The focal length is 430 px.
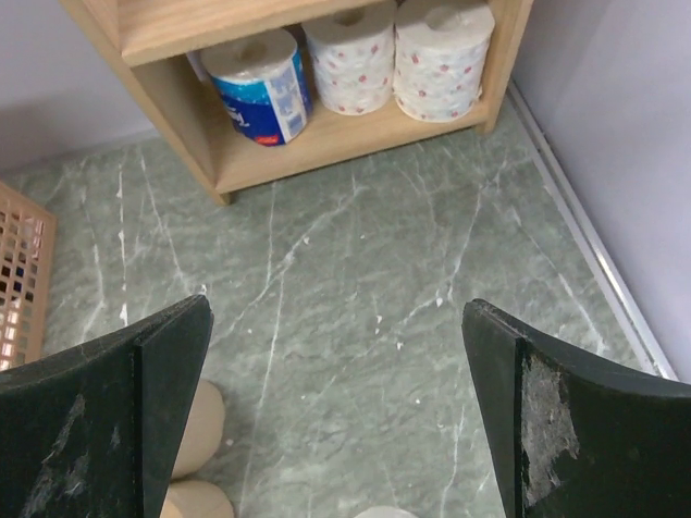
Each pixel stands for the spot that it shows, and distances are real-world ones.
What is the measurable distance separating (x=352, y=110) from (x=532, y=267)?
1.020ft

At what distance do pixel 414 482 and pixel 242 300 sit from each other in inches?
11.76

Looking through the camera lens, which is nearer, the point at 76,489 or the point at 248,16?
the point at 76,489

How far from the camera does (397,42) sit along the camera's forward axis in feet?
1.619

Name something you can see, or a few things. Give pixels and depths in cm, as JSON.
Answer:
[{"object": "blue-marked roll", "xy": [256, 72], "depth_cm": 47.5}]

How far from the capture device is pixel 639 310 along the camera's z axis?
0.506 meters

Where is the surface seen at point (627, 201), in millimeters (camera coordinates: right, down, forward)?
(349, -71, 517)

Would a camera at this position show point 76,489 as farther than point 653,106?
No

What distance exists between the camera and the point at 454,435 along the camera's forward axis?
0.472 meters

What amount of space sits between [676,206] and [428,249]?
0.275 meters

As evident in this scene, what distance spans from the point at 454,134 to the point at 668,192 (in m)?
0.282

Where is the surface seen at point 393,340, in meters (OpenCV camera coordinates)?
(0.058, 0.099, 0.521)

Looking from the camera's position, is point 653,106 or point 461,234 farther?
point 461,234

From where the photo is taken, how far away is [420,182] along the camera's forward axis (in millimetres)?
603

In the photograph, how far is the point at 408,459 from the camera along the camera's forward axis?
0.468 m

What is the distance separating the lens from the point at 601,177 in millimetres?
555

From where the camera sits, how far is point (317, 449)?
0.482 meters

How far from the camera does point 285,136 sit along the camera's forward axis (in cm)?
55.6
